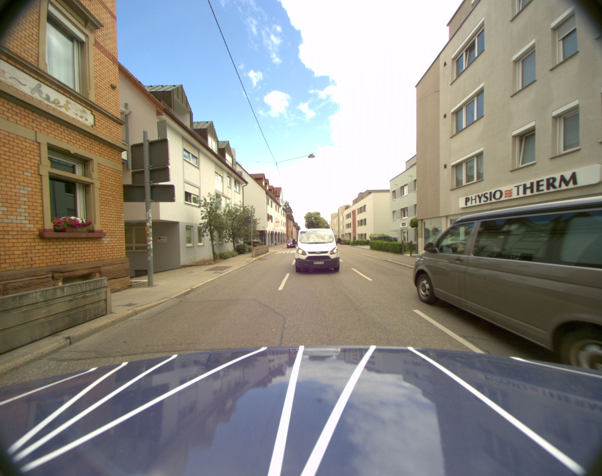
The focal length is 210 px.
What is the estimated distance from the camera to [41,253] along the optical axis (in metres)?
4.70

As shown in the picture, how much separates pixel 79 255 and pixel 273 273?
665 cm

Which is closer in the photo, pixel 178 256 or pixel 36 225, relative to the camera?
pixel 36 225

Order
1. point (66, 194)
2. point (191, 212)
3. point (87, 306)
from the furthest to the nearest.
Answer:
point (191, 212), point (66, 194), point (87, 306)

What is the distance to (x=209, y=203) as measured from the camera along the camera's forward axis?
56.1 feet

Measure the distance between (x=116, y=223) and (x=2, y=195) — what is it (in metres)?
2.47

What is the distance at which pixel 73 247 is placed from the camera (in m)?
5.33

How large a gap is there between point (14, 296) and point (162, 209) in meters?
8.12

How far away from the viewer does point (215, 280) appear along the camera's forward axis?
29.5 ft

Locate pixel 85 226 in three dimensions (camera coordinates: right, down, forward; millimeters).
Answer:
(-5858, -385, 5713)

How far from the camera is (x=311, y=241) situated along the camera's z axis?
1132cm

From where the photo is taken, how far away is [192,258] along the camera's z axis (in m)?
14.4

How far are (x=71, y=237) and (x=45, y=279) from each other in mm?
1080

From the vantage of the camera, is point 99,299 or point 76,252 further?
point 76,252

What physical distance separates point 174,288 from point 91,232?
113 inches

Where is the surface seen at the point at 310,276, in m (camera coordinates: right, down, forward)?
(0.34, 1.54, 8.96)

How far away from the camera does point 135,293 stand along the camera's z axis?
6862 millimetres

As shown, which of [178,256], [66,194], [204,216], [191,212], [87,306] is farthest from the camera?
[204,216]

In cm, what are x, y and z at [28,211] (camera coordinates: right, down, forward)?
(-580, -62, 449)

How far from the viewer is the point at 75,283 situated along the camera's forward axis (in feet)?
18.0

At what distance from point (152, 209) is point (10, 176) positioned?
7.40 metres

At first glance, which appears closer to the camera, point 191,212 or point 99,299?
point 99,299

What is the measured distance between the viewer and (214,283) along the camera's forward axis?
27.9 feet
